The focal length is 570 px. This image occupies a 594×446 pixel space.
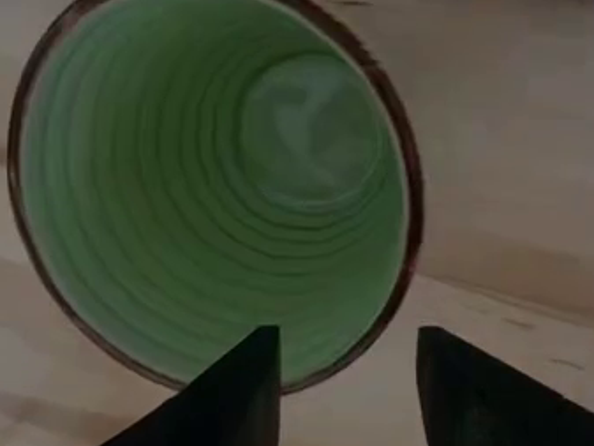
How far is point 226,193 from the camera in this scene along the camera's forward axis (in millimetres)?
188

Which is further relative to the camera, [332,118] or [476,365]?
[332,118]

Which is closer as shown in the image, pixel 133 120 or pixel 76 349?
pixel 133 120

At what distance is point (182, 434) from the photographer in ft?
0.207

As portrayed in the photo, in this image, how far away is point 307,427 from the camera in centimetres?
24.9

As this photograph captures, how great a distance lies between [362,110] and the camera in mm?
197

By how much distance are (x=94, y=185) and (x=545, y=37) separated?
0.144 meters

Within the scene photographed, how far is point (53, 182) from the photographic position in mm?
133

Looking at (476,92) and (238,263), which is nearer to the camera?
(238,263)

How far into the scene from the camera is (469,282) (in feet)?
0.691

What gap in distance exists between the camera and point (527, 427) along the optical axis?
6.5cm

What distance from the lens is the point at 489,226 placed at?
0.203 meters

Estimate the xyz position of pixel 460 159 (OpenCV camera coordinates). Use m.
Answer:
(0.057, -0.022, 0.199)

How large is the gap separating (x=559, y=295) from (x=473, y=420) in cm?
14.4

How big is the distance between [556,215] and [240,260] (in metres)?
0.110

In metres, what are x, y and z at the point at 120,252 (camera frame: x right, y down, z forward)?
(-0.044, 0.008, 0.144)

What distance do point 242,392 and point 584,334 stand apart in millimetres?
172

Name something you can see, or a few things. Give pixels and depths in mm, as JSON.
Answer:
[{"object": "green mug", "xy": [210, 207], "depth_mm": 179}]
